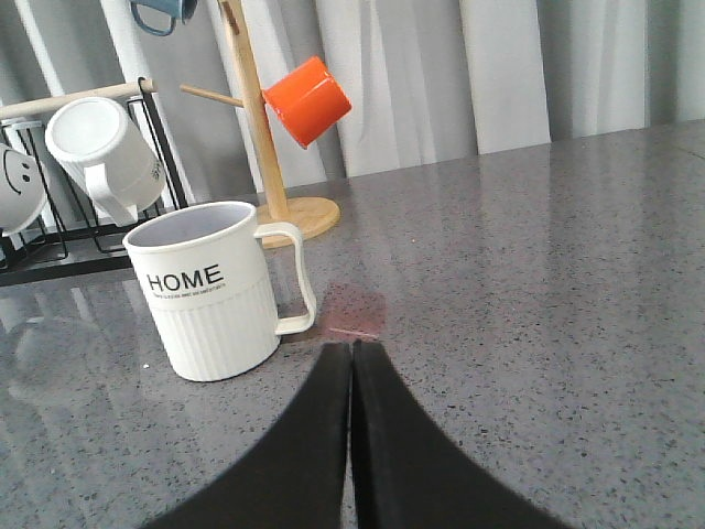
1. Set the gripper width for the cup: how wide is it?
101 mm
